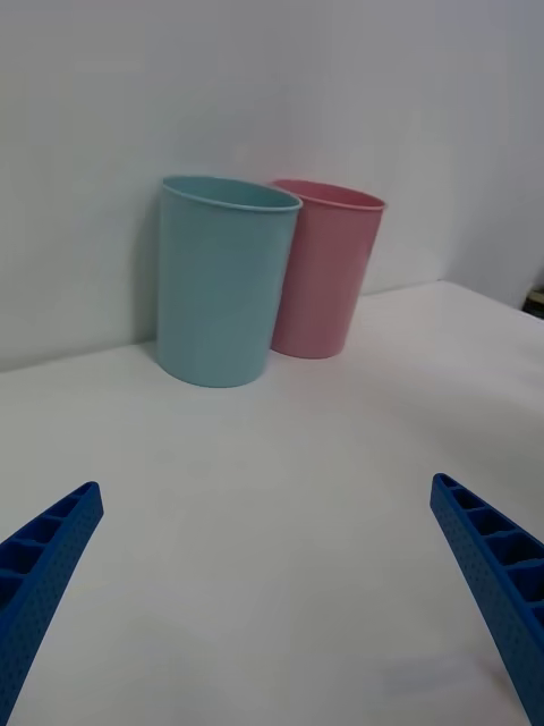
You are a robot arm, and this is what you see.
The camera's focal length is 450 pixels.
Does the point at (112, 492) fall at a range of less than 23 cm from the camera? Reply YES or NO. NO
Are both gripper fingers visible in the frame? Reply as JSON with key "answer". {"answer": "yes"}
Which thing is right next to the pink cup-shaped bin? the light blue bin
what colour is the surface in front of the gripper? The surface is white.
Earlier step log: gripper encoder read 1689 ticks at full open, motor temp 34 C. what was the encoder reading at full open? 1689 ticks
